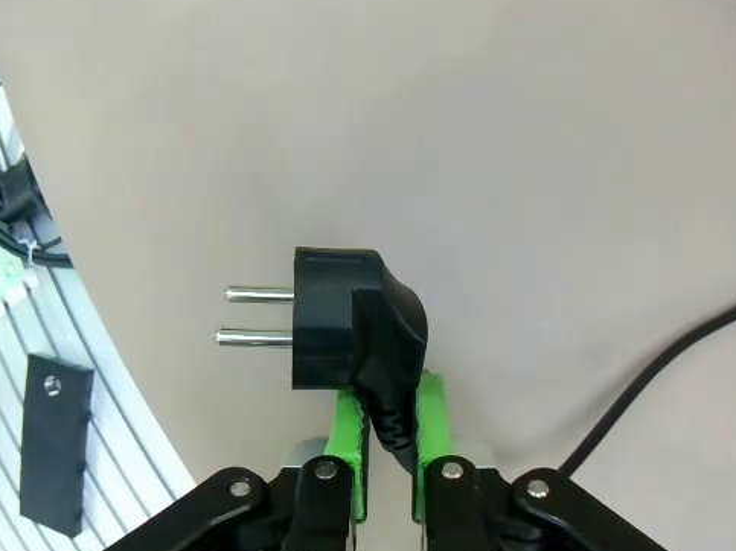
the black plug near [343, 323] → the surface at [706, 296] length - 20.8 cm
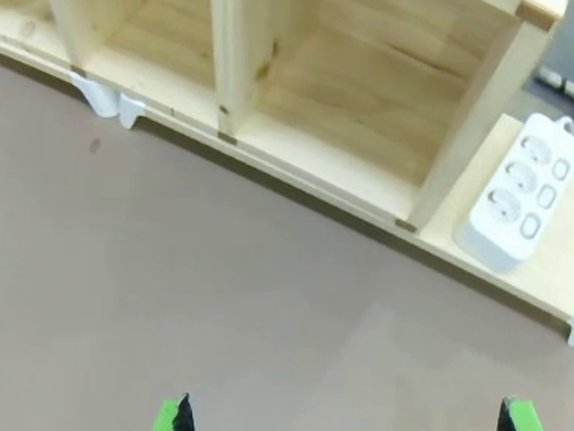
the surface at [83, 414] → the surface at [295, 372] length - 20.6 cm
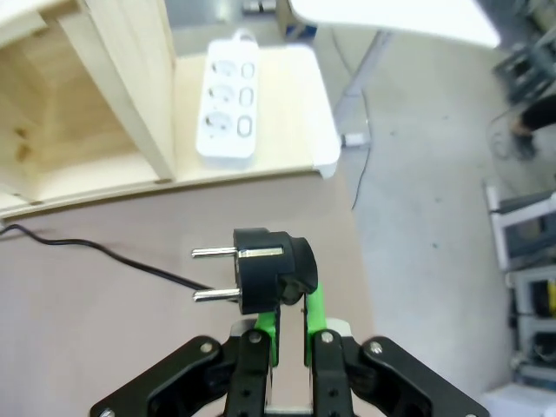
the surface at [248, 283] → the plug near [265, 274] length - 0.7 cm
